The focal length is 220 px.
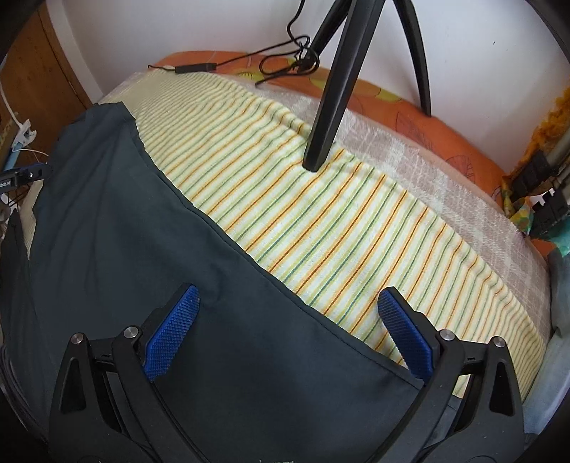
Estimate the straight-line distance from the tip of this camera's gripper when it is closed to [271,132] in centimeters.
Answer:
10.3

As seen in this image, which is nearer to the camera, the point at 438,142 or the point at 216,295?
the point at 216,295

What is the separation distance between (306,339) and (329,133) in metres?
0.105

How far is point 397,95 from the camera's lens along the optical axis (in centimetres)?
17.3

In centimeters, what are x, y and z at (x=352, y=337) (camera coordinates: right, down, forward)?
(3.3, 5.6, 9.3)

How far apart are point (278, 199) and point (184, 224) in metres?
0.058

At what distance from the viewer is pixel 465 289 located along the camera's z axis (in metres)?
0.096

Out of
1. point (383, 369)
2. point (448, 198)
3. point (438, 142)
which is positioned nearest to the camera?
point (383, 369)

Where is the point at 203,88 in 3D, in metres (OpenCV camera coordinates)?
(-0.083, -0.137, 0.179)

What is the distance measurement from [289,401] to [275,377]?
0.050ft

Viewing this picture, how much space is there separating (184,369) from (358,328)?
0.094 meters

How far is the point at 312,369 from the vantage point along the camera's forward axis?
0.087 metres

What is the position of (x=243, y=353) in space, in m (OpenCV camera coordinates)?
(-0.020, 0.064, 0.091)

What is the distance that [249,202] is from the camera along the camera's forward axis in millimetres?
124

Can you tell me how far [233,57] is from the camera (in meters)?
0.227

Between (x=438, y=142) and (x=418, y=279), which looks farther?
(x=438, y=142)

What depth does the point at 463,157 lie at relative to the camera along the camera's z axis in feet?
0.464

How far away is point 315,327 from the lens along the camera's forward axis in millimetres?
96

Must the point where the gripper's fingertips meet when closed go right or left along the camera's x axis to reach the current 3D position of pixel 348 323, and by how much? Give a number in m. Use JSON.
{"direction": "right", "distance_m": 0.030}

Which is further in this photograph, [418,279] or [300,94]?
[300,94]

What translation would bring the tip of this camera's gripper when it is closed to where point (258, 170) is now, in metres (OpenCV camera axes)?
(-0.017, -0.070, 0.003)

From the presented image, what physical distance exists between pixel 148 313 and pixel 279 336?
0.246 feet

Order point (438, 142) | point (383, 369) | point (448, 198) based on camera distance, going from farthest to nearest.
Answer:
point (438, 142), point (448, 198), point (383, 369)

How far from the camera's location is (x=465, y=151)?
0.146 metres

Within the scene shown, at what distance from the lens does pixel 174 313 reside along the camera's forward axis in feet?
0.260

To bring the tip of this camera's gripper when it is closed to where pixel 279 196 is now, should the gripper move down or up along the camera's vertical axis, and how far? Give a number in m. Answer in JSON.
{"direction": "up", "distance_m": 0.052}

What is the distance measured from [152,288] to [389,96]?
254 millimetres
